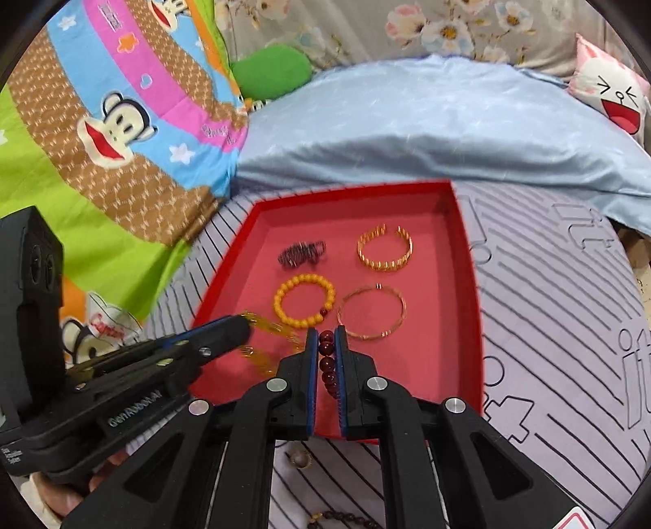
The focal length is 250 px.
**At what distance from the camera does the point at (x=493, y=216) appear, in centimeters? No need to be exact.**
24 cm

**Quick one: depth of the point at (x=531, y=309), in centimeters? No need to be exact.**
17 cm

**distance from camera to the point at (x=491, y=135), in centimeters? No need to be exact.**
29 cm

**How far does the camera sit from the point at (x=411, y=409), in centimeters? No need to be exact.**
6 cm

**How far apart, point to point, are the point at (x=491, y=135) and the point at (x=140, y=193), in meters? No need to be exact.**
0.63 m

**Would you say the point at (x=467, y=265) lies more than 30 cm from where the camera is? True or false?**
False

